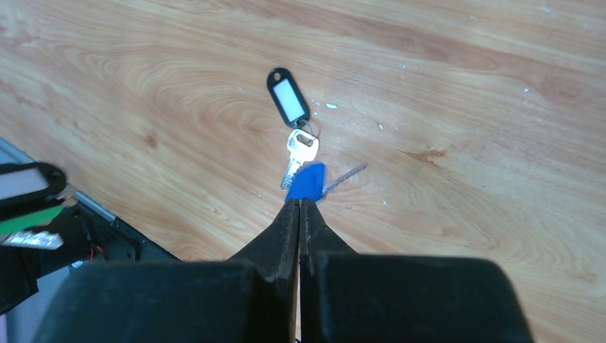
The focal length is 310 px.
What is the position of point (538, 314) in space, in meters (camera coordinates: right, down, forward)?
(0.149, 0.091, 0.190)

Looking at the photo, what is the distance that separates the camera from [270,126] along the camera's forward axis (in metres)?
0.25

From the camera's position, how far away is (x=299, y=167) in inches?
9.52

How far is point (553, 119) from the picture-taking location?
0.17 metres

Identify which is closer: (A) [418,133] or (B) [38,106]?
(A) [418,133]

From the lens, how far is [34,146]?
0.42m

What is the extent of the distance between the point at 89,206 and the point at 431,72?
0.42m

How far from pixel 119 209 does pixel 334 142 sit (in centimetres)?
28.5

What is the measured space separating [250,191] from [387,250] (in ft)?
0.41

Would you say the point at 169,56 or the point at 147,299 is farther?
the point at 169,56

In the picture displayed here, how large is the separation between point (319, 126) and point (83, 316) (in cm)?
20.6

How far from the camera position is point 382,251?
22.7cm

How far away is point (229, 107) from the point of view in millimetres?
261

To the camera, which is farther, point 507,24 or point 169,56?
point 169,56

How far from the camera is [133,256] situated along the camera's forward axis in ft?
1.15

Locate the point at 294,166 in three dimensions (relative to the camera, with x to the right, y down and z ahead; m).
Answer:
(-0.004, -0.002, 0.243)

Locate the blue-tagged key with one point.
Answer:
(306, 182)

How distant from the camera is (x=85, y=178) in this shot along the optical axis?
15.03 inches
